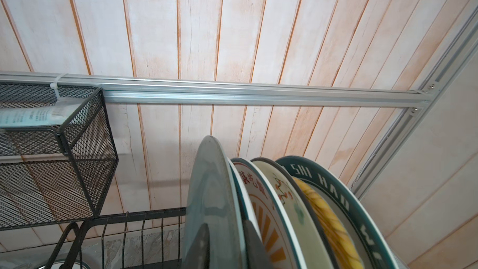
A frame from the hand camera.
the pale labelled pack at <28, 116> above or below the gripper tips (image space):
Above.
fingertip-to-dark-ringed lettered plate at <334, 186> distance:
10.5 cm.
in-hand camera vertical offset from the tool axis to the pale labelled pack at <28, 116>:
1.3 cm up.
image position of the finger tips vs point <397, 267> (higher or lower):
Higher.
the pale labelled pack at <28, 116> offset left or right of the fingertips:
21.8 cm to the left.
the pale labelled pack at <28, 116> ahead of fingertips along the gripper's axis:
12.4 cm.
